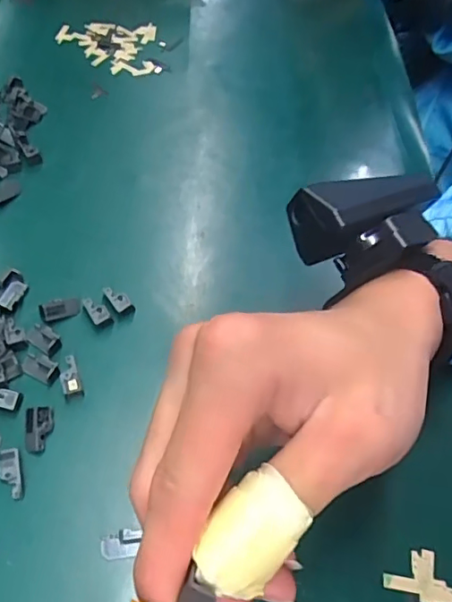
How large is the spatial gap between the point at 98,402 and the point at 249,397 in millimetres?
143

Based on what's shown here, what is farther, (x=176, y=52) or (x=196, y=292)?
(x=176, y=52)

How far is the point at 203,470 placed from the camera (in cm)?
15.3

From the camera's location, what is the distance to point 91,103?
41.1 cm

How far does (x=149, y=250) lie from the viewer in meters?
0.34

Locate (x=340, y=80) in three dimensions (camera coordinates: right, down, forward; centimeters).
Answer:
(9.3, -18.2, 43.9)

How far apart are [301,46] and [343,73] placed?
4.7 cm

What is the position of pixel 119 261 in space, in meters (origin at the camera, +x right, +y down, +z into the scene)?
(-0.068, -0.025, 0.332)

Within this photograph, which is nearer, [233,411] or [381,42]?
[233,411]

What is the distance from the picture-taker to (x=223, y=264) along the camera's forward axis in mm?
334

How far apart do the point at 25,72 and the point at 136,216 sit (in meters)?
0.17

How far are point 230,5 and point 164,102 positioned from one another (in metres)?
0.17

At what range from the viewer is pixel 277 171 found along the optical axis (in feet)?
1.28

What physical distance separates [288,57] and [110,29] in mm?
163

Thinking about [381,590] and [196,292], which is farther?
[196,292]

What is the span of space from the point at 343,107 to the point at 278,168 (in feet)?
0.27

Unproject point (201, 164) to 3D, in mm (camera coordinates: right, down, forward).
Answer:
(-18, -100, 382)

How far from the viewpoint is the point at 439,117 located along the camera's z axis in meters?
0.67

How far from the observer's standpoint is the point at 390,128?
16.12 inches

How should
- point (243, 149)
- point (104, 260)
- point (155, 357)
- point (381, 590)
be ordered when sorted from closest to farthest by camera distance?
point (381, 590), point (155, 357), point (104, 260), point (243, 149)

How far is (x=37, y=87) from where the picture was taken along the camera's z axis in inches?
16.11

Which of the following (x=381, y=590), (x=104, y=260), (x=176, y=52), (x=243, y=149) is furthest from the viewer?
(x=176, y=52)

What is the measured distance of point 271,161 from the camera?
392 mm
